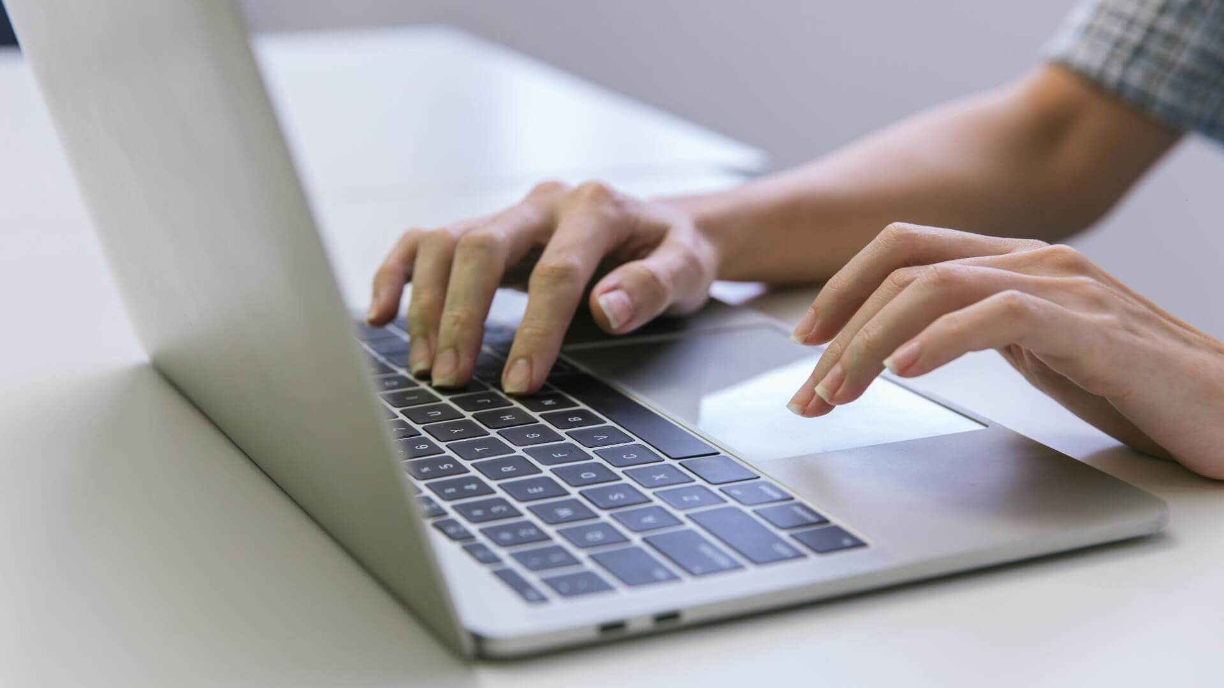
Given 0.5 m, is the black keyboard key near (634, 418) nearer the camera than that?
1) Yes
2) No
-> 2
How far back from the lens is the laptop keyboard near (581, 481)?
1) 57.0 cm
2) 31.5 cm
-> 1
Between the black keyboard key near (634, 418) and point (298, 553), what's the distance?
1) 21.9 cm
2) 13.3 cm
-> 2
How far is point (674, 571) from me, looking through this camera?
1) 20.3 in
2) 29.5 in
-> 1
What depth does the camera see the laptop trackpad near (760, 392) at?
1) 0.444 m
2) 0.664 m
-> 2
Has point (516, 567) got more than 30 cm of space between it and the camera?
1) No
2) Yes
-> 2
